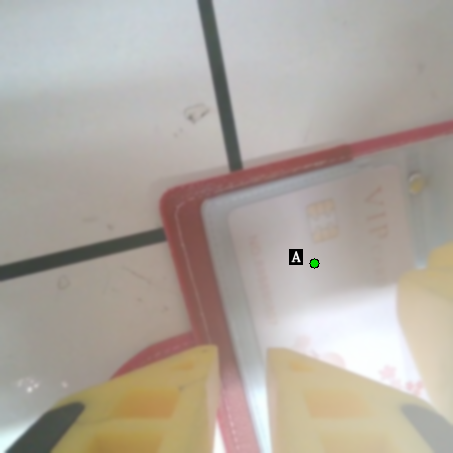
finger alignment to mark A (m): right by 0.021 and up by 0.016
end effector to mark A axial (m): 0.023
